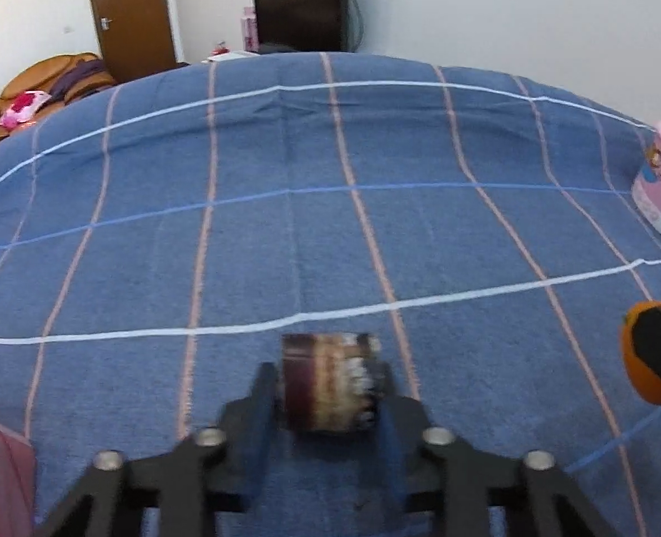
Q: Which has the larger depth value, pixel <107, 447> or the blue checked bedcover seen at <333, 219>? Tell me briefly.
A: the blue checked bedcover seen at <333, 219>
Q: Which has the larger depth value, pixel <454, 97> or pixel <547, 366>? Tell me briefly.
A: pixel <454, 97>
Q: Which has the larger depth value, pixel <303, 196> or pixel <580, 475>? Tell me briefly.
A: pixel <303, 196>
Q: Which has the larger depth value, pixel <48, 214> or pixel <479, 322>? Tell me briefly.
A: pixel <48, 214>
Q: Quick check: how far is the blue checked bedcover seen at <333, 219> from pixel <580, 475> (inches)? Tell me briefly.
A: Approximately 6.9in.
